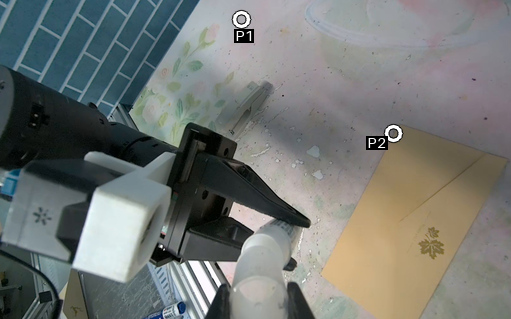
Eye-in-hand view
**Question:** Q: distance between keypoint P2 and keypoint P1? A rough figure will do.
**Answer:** About 38 centimeters apart.

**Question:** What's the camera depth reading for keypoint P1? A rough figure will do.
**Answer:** Keypoint P1 sits about 49 centimeters away.

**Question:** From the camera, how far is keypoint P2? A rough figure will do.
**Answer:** Roughly 30 centimeters.

